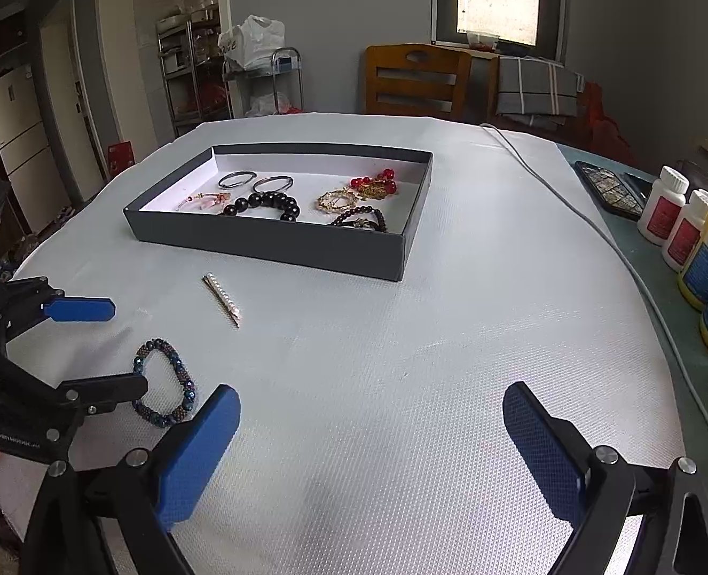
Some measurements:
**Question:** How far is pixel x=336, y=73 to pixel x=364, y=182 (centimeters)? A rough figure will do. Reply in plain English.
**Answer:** The direct distance between pixel x=336, y=73 and pixel x=364, y=182 works out to 116 cm.

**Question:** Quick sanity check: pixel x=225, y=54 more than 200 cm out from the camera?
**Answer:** Nope.

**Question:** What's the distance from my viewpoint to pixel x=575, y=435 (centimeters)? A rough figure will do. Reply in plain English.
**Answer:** From the lens, pixel x=575, y=435 is about 7 cm away.

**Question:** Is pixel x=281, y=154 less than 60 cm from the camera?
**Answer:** Yep.

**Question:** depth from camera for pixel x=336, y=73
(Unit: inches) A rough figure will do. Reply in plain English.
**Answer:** From the lens, pixel x=336, y=73 is about 47 in away.

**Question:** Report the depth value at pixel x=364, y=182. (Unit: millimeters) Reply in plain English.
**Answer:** Pixel x=364, y=182 lies at roughly 352 mm from the camera.

